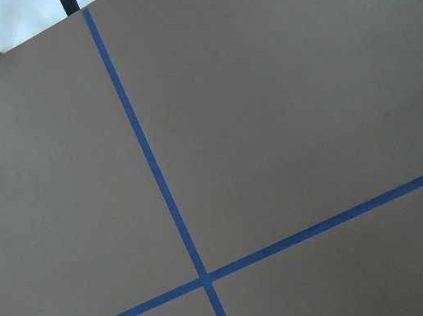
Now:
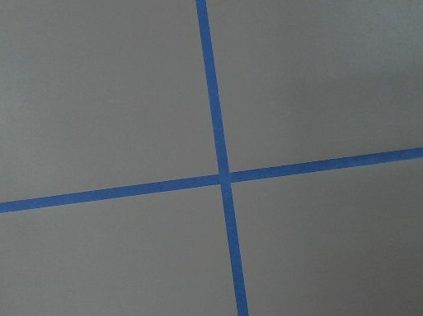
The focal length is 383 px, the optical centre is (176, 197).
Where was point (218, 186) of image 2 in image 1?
[202, 287]
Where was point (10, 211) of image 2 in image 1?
out of view
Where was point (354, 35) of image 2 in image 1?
[272, 131]
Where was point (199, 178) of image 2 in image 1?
[184, 286]
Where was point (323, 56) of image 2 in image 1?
[252, 156]
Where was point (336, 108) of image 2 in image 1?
[276, 194]
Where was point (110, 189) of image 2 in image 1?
[118, 315]
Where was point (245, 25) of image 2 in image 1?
[183, 151]
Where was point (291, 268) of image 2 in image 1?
out of view
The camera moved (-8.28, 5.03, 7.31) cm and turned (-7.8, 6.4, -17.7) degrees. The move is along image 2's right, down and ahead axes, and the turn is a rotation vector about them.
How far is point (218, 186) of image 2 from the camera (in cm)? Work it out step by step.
Same point in image 1: (202, 287)
Lens distortion: small
Without the rotation = (202, 287) rotated by (7.8, -6.4, 17.7) degrees = (140, 231)
Disparity in x = 140 - 218 = -78 px
Pixels from centre = 140 - 176 = -36 px
Depth = (focal length · move right - pixels from centre · move ahead) / disparity = (383 · (-8.28) - (-36) · 7.31) / (-78) = (-3171.24 - (-263.16)) / (-78) = -2908.08 / (-78) = 37.3 cm
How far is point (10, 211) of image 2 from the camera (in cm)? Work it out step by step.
Same point in image 1: out of view, so can't triangulate
Depth ≈ 37.7 cm
